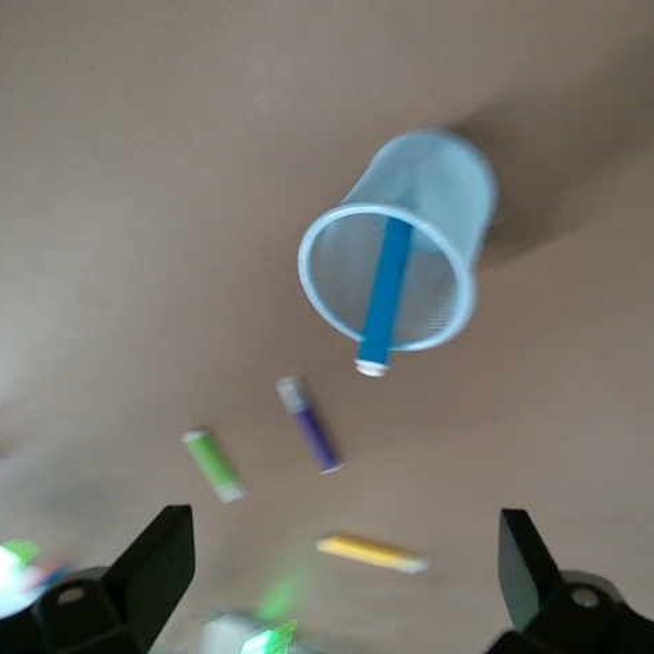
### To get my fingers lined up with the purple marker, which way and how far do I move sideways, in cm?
left by 7.7 cm

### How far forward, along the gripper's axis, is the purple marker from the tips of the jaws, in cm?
33.6 cm

